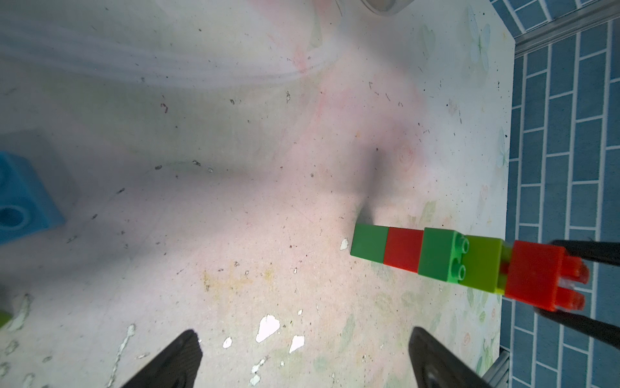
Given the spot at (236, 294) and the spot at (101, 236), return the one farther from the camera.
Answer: The spot at (236, 294).
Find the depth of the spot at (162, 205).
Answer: 0.132 m.
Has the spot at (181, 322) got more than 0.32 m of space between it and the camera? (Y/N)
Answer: N.
